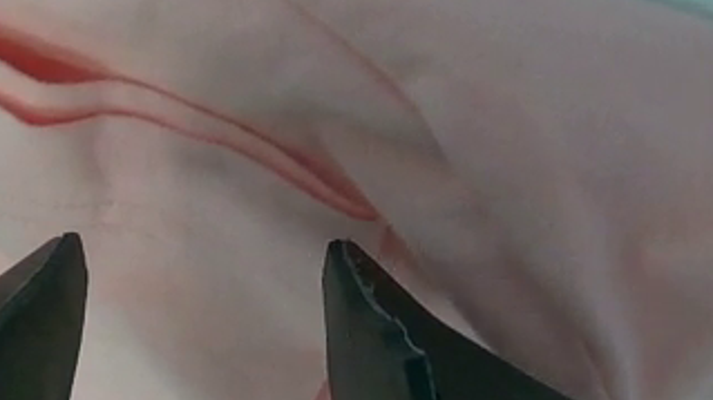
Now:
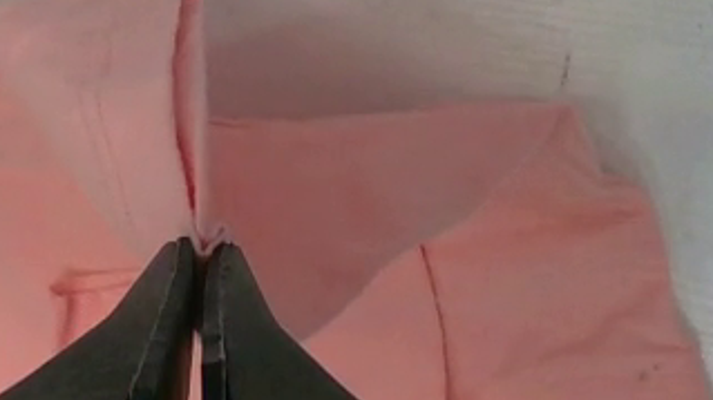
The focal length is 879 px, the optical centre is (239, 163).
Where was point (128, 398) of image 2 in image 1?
on the gripper
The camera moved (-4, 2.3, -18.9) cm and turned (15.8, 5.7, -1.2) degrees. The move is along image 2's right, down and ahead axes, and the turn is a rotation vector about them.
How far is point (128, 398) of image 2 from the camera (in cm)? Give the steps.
Same point in image 1: it moves with the camera, so can't triangulate
Estimated depth ~ 8.1 cm
